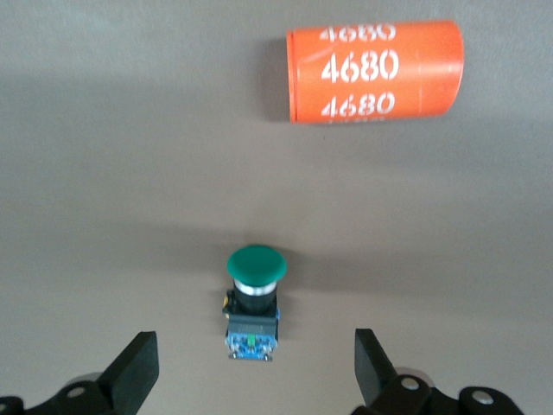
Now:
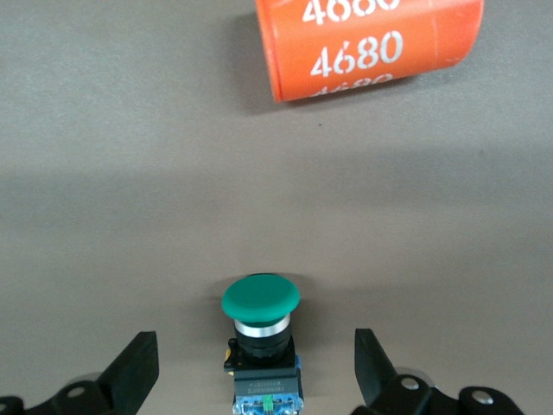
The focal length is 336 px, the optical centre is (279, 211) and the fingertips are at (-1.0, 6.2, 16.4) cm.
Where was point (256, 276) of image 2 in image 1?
[254, 247]
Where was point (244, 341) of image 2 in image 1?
[239, 294]
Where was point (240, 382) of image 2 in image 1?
[233, 323]
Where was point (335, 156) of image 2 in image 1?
[332, 164]
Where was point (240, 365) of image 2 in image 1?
[234, 311]
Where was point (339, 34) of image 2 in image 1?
[347, 90]
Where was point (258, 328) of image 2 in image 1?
[252, 287]
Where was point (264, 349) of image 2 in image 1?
[254, 303]
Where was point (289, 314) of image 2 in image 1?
[276, 281]
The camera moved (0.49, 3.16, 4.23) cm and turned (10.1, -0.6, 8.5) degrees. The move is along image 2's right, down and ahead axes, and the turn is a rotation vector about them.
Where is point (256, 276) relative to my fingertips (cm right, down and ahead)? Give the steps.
Match in image 1: (254, 247)
Lens distortion: small
Without the rotation = (254, 247) rotated by (-10.1, 0.6, -8.5) degrees = (267, 312)
Shift in y = 312 - 276 = 36 px
Pixels from centre = 312 - 211 = 101 px
Depth = (focal length · move down - pixels from centre · move ahead) / shift = (336 · 3.16 - 101 · 4.23) / 36 = (1061.76 - 427.23) / 36 = 634.53 / 36 = 17.6 cm
Right of the camera = (x - centre x) · depth / focal length = (256 - 279) · 17.6 / 336 = -1.2 cm
Down from the camera = (y - centre y) · depth / focal length = (276 - 211) · 17.6 / 336 = 3.4 cm
Offset = (right, down, depth) - fingertips = (-1.2, 3.4, 17.6) - (-1.0, 6.2, 16.4) = (-0.2, -2.8, 1.2) cm
Would the fingertips close on that exact spot? no
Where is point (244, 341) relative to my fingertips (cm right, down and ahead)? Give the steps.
Match in image 1: (239, 294)
Lens distortion: small
Without the rotation = (239, 294) rotated by (-10.1, 0.6, -8.5) degrees = (258, 365)
Shift in y = 365 - 341 = 24 px
Pixels from centre = 365 - 211 = 154 px
Depth = (focal length · move down - pixels from centre · move ahead) / shift = (336 · 3.16 - 154 · 4.23) / 24 = (1061.76 - 651.42) / 24 = 410.34 / 24 = 17.1 cm
Right of the camera = (x - centre x) · depth / focal length = (244 - 279) · 17.1 / 336 = -1.8 cm
Down from the camera = (y - centre y) · depth / focal length = (341 - 211) · 17.1 / 336 = 6.6 cm
Offset = (right, down, depth) - fingertips = (-1.8, 6.6, 17.1) - (-1.0, 6.2, 16.4) = (-0.8, 0.4, 0.7) cm
Would the fingertips close on that exact spot? maybe
